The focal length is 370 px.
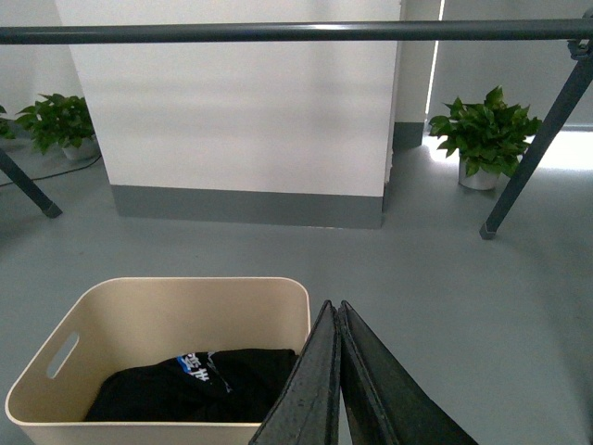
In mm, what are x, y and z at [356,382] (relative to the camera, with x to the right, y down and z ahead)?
(12, 32, 76)

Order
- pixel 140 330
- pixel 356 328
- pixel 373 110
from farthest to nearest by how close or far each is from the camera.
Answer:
1. pixel 373 110
2. pixel 140 330
3. pixel 356 328

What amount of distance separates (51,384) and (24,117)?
1.634 m

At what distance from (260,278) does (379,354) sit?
20.78 inches

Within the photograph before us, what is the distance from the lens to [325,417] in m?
0.061

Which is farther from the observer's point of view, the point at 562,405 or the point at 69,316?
the point at 562,405

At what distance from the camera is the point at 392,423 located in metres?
0.061

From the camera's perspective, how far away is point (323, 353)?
77 millimetres

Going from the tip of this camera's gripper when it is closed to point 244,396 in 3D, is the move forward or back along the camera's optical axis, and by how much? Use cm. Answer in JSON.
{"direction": "forward", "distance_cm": 49.1}

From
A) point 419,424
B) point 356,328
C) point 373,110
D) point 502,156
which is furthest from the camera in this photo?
point 502,156

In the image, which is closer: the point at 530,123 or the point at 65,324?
the point at 65,324

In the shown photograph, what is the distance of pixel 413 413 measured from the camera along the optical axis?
6.2 centimetres

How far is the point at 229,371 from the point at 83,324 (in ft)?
0.798

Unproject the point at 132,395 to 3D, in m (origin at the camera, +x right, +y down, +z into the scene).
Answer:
(-0.262, 0.269, 0.584)

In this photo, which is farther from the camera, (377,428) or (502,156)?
(502,156)

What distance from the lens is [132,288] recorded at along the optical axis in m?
0.604

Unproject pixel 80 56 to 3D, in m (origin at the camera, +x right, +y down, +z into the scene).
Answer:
(-0.593, -0.468, 0.999)

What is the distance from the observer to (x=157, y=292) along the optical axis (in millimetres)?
609

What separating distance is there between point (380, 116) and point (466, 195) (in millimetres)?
608

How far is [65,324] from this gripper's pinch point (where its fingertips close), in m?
0.564

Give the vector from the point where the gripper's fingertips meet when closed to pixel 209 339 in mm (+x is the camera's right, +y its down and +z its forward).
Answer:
(-164, 179, 559)

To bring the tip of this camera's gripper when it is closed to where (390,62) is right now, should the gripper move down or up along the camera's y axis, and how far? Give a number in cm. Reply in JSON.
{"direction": "up", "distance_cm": 42.4}

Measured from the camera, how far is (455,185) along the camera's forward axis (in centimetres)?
144.7

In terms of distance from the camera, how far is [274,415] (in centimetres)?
6.2

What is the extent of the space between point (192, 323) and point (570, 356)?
2.443ft

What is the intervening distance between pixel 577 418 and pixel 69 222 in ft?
4.796

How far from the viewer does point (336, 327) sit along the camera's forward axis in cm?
8.5
